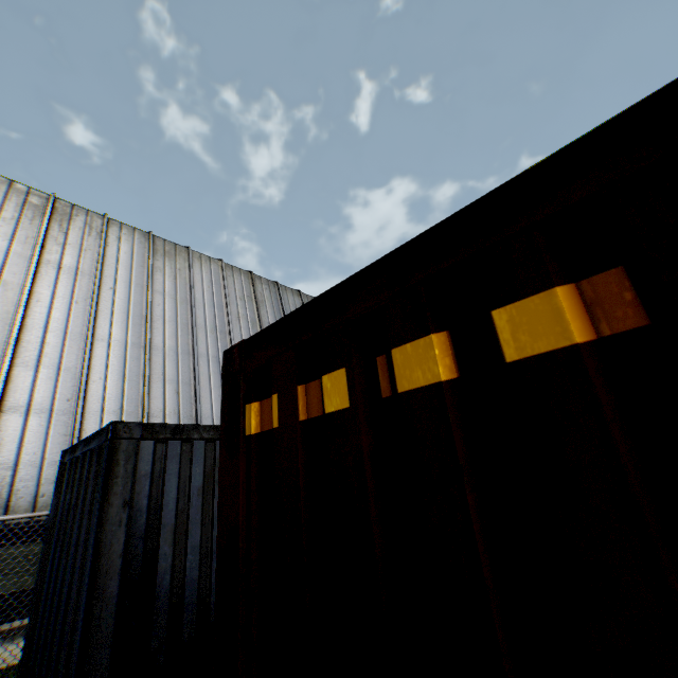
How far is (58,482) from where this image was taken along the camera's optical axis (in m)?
4.94

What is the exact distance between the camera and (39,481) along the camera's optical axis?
7.00 metres

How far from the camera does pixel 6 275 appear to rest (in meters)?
8.66

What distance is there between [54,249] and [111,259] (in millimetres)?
1460

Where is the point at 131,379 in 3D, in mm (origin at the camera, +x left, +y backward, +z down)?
(5747, -9406, 1132)

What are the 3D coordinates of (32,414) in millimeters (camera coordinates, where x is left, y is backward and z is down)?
(6789, -7504, 1677)

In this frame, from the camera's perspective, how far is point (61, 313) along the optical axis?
9094mm

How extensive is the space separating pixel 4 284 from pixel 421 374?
453 inches

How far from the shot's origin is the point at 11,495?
662cm

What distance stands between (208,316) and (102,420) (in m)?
5.16

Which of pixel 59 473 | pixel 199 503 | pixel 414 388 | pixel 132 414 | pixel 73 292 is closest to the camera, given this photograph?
pixel 414 388

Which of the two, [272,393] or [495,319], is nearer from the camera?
[495,319]

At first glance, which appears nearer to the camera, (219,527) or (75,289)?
(219,527)

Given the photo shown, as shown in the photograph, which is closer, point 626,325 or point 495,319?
point 626,325

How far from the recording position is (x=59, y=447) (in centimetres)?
753

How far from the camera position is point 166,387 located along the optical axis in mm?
9984

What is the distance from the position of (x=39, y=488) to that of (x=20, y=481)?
36cm

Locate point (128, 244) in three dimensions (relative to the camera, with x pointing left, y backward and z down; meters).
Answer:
(7.35, -11.85, -3.31)

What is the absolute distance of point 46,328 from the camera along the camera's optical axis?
8.62 metres

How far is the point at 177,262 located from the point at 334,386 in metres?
13.5

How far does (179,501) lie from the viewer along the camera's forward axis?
3883mm

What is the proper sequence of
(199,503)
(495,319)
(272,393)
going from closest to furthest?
(495,319) < (272,393) < (199,503)

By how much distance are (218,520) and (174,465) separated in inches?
103
